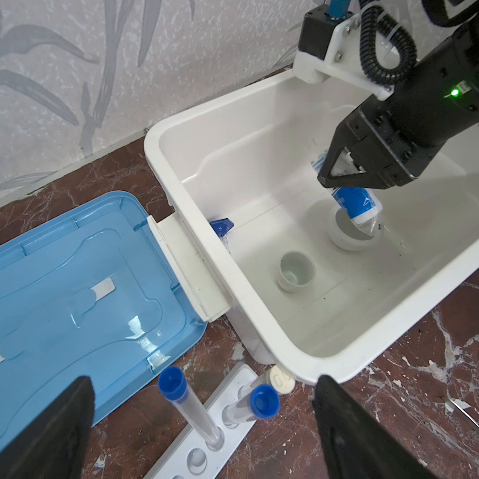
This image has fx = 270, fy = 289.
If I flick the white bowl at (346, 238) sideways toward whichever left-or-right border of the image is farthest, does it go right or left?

left

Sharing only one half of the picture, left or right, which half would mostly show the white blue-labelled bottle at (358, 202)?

right

